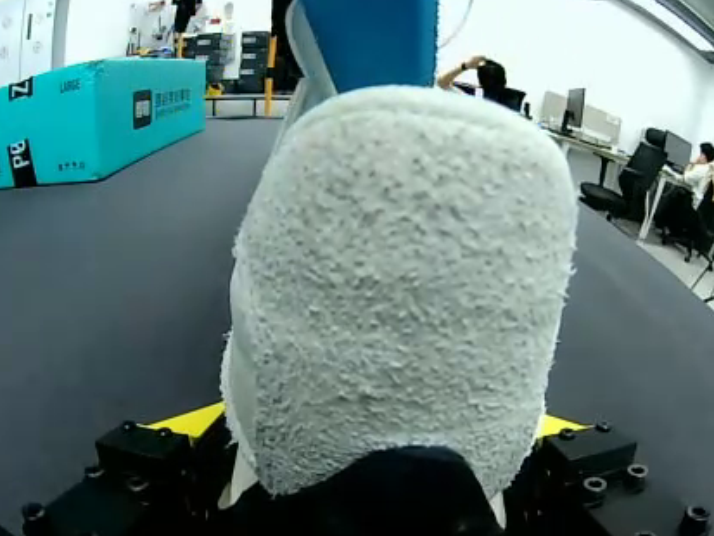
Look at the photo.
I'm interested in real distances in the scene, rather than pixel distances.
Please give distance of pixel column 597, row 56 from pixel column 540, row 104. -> Approx. 93.6 cm.
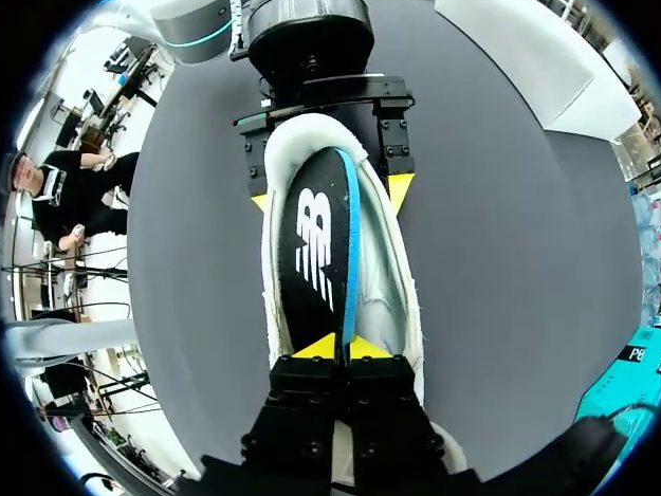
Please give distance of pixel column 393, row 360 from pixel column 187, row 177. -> Approx. 31.7 cm.
